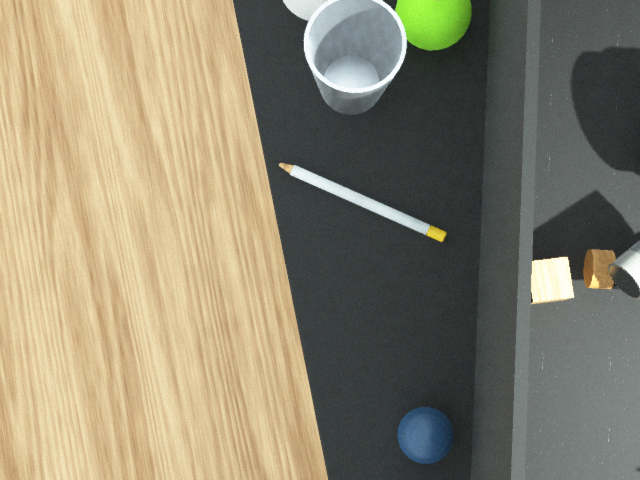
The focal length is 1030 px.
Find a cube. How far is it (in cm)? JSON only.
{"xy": [551, 280], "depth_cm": 79.1}
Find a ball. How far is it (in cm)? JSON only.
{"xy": [425, 435], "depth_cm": 76.9}
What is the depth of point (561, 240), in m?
0.827
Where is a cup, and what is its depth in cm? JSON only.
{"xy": [354, 52], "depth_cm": 84.0}
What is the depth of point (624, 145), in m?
0.837
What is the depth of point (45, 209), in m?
1.702
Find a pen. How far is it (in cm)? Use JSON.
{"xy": [364, 201], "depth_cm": 82.6}
